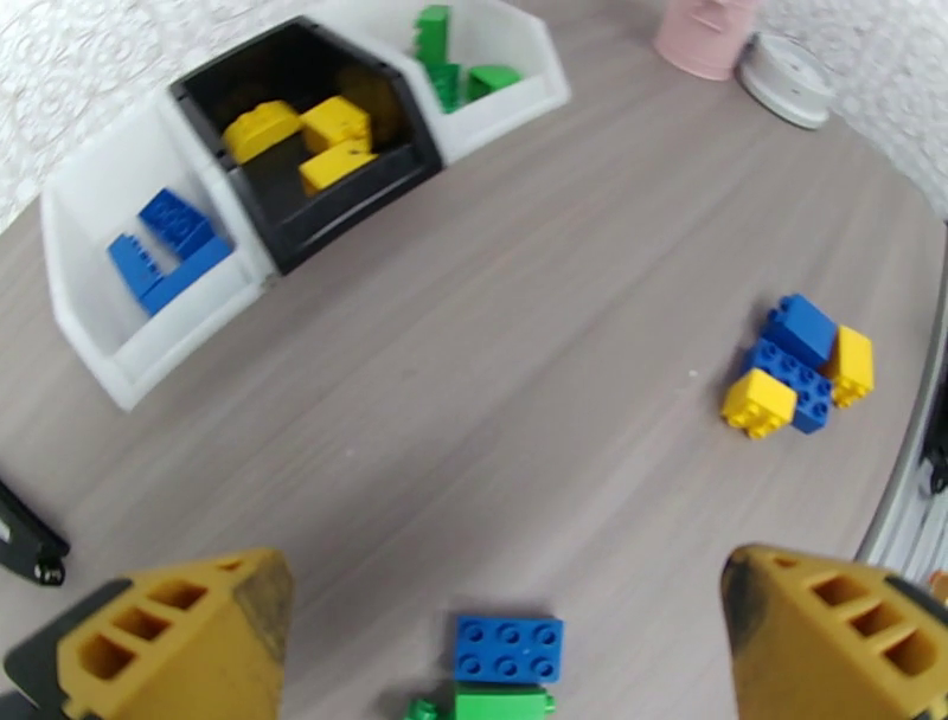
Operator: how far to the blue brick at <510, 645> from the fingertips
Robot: 13.0cm
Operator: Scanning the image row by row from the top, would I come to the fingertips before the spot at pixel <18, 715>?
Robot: yes
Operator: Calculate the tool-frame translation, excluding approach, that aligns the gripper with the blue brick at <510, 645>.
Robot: right: 0.4cm, down: 12.0cm
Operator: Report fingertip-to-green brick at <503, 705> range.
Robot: 12.9cm
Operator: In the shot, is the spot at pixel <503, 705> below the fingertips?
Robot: yes
